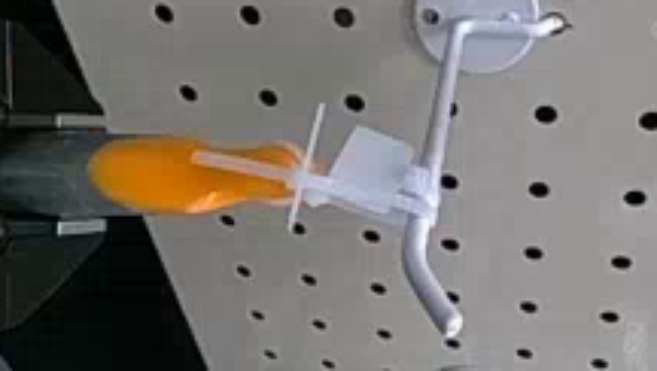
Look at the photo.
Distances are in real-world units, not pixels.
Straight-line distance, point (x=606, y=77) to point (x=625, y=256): 7.0 centimetres.
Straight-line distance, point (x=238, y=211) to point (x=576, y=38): 14.1 centimetres.
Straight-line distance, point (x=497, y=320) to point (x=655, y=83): 11.7 centimetres.
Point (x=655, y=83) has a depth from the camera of 17.3 centimetres.
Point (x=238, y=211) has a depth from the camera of 25.7 centimetres.
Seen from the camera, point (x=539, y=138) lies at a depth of 19.5 centimetres.
